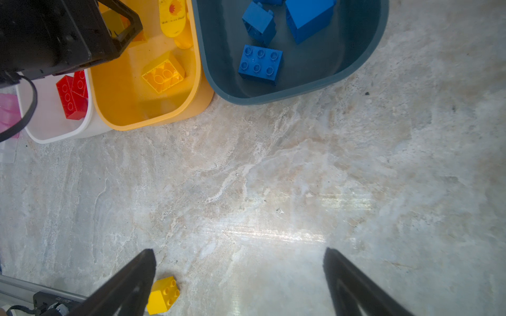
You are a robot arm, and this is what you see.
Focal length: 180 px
Give the straight-line distance between the blue cube brick at pixel (261, 60) and the tool tip. (in centimeters) Digits only. 19.9
how far forward must the claw go to be level with the square yellow brick at pixel (164, 295)
(in centimeters) Digits only. 9.2
Where is the square yellow brick at pixel (164, 295) vertically relative to where my hand is pointing, in the wrist camera image? (in centimeters) Digits only. Count down as positive. 21.0
